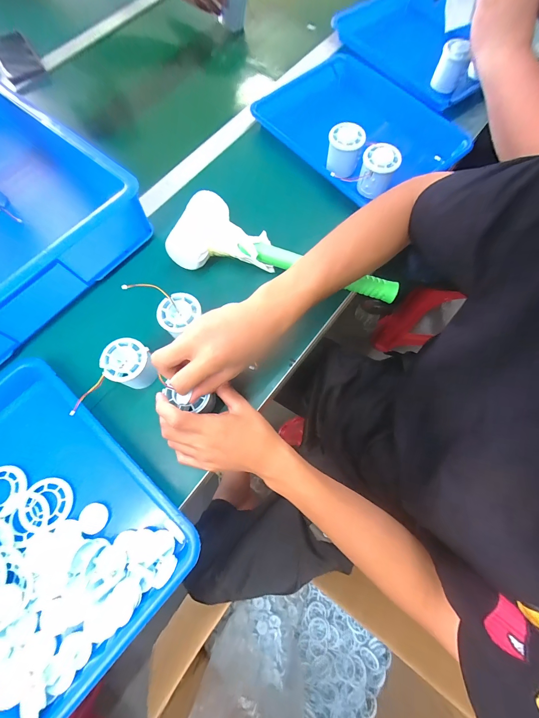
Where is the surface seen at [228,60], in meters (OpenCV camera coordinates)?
(-0.105, -0.771, 0.753)

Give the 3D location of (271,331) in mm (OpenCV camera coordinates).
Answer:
(2, -29, 315)

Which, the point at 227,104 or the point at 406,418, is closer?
the point at 406,418

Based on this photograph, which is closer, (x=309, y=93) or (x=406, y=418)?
(x=406, y=418)

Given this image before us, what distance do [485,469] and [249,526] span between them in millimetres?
482

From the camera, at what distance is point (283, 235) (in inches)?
20.35

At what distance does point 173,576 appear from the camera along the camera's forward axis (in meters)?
0.312

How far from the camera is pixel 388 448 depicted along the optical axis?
42.6 centimetres

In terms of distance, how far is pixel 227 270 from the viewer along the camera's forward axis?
17.77 inches

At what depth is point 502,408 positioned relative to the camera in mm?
232

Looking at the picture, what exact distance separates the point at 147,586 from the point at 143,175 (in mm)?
1619

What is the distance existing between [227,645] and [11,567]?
28.47 inches

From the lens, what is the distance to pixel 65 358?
427 millimetres

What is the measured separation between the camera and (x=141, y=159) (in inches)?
51.23

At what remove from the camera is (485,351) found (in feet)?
0.811

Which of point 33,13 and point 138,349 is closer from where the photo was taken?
point 138,349

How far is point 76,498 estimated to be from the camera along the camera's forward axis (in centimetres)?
34.8

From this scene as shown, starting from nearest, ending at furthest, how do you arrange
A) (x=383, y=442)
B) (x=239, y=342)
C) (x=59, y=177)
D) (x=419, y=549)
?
(x=239, y=342)
(x=419, y=549)
(x=383, y=442)
(x=59, y=177)

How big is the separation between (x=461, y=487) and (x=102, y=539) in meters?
0.383

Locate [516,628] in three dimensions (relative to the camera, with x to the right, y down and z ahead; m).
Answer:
(0.201, 0.219, 0.237)

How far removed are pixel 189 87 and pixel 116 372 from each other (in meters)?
1.040

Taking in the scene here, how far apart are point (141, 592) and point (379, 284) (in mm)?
474

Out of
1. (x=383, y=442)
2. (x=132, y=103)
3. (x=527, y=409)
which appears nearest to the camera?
(x=527, y=409)
